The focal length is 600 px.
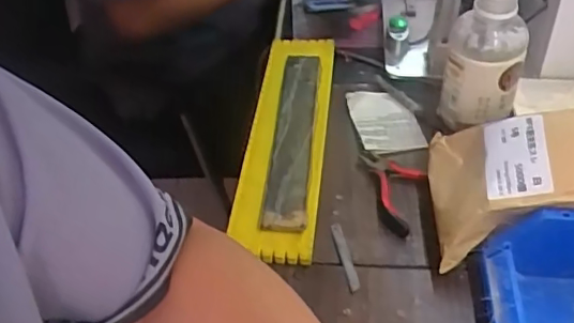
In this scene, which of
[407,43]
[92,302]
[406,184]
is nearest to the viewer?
[92,302]

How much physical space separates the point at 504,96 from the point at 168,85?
0.512 metres

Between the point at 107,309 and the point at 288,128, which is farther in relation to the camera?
the point at 288,128

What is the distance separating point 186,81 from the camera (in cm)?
93.2

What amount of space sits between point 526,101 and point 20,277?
1.928ft

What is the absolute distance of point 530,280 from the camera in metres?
0.513

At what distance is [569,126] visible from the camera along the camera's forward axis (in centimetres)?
50.1

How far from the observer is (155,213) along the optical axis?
36.1cm

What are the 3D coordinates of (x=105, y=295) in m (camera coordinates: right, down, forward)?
(-0.104, 0.077, 0.345)

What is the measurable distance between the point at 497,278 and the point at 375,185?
166mm

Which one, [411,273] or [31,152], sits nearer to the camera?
[31,152]

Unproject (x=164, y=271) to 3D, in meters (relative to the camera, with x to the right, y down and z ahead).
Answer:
(-0.073, 0.065, 0.359)

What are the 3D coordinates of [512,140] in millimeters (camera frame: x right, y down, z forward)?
(191, -18, 512)

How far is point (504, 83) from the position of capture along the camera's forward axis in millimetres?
605

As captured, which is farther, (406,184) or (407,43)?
(407,43)

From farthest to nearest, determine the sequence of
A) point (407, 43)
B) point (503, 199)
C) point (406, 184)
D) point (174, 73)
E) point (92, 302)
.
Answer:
point (174, 73) > point (407, 43) > point (406, 184) > point (503, 199) > point (92, 302)

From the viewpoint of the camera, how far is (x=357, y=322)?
493 mm

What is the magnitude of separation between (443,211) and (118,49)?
2.043 feet

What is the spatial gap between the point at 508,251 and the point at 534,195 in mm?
52

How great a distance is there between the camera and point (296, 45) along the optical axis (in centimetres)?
76.7

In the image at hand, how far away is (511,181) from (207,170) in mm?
574

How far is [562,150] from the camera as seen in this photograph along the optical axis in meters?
0.493

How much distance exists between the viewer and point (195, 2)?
2.931 feet
